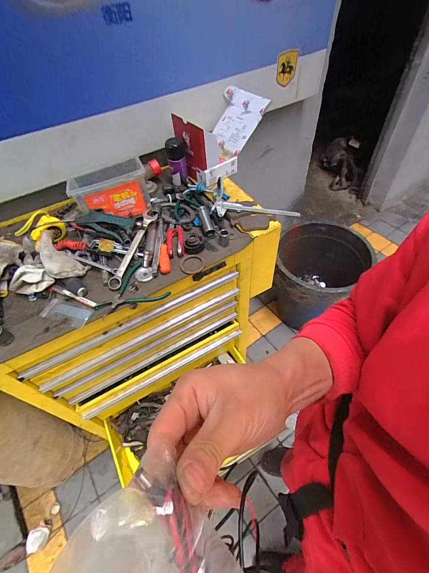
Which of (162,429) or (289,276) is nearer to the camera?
(162,429)

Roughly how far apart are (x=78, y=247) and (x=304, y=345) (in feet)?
2.07

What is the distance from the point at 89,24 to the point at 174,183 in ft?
1.37

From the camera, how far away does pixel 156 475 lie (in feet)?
0.52

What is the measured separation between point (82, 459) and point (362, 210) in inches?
95.86

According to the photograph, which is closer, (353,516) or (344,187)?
(353,516)

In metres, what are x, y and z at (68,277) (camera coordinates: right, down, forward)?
(-0.344, -0.020, 0.652)

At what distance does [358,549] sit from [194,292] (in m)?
0.60

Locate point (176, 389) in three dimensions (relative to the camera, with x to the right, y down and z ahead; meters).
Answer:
(-0.029, 0.079, 0.212)

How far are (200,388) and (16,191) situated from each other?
919 mm

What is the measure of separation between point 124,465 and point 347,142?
103.99 inches

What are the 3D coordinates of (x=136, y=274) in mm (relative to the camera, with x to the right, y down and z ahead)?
(-196, -30, 695)

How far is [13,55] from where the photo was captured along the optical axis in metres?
0.73

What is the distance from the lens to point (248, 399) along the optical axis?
207mm

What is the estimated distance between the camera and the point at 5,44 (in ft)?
2.32

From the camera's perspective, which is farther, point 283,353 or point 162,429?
point 283,353

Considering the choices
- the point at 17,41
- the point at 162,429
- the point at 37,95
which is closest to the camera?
the point at 162,429

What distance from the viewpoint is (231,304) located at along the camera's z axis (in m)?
0.94

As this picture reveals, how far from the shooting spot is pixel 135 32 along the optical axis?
708 millimetres

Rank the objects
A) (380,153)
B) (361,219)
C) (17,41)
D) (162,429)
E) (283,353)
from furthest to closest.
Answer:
(361,219) > (380,153) > (17,41) > (283,353) > (162,429)

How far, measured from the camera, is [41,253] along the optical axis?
63.1 centimetres

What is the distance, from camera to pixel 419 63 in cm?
135.3

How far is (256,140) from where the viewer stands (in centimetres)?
112.0
